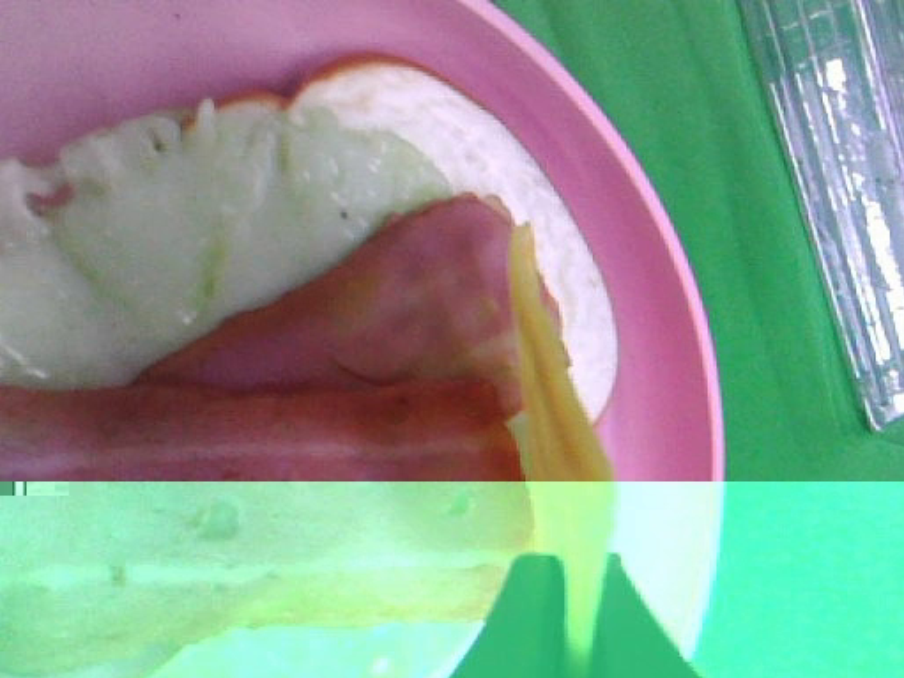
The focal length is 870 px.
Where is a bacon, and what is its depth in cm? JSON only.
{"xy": [416, 429], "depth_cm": 16.7}
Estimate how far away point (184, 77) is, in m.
0.167
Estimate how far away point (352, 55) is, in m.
0.174
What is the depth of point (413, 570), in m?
0.171
